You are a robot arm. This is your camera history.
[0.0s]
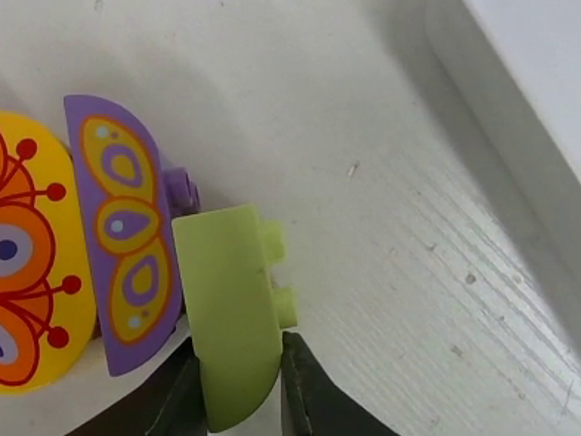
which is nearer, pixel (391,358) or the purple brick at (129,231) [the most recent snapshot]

the purple brick at (129,231)

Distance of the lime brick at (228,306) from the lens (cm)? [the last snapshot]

around 12.4cm

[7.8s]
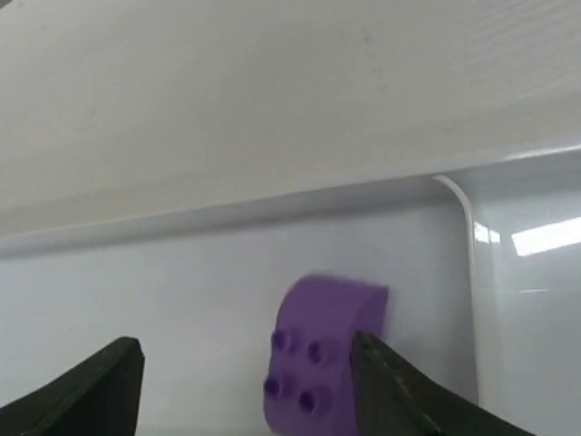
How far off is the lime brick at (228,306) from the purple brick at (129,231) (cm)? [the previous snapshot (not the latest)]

around 2.7cm

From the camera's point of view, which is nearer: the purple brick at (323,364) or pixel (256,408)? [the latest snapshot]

the purple brick at (323,364)

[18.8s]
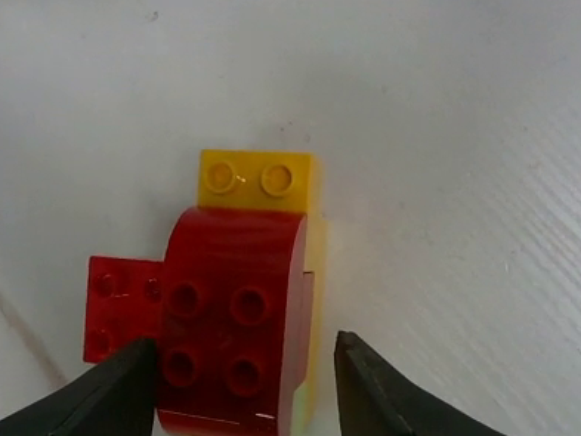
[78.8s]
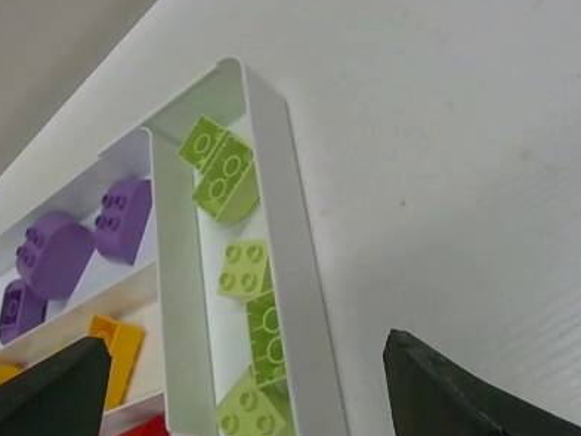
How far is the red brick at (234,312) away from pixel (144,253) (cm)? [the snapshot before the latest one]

around 8.2cm

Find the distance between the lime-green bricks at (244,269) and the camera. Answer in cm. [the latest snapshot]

around 31.6cm

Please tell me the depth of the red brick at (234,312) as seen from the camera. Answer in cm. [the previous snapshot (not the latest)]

around 13.2cm

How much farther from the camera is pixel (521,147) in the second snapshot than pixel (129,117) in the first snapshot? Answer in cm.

6.1cm

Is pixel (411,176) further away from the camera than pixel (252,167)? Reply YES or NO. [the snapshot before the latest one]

YES

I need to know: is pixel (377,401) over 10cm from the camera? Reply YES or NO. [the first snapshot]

YES

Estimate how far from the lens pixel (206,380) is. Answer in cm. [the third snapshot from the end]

around 23.4cm

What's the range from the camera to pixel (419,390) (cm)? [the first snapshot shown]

around 15.9cm

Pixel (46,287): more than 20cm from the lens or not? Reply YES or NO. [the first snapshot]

NO

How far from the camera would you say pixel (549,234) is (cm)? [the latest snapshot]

around 25.2cm

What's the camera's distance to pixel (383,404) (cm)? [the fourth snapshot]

around 26.5cm

